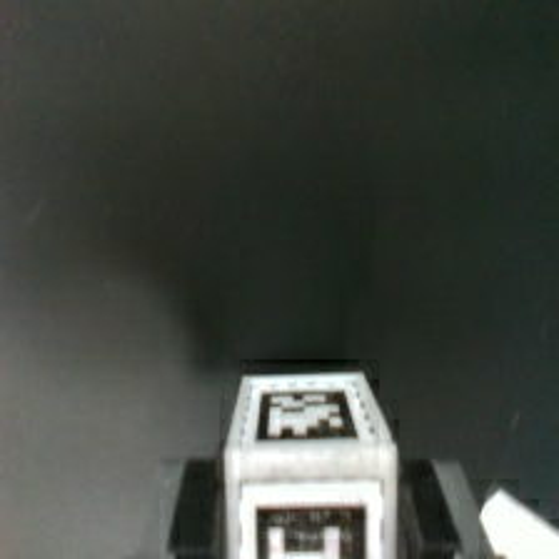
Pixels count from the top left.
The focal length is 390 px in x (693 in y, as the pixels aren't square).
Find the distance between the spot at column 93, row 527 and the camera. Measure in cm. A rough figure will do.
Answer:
10cm
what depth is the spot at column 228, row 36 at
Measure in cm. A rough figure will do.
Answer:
9cm
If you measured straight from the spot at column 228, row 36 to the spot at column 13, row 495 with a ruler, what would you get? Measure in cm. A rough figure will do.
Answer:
8cm
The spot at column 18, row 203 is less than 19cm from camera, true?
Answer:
yep
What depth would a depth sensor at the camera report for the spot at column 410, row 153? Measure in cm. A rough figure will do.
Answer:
10cm
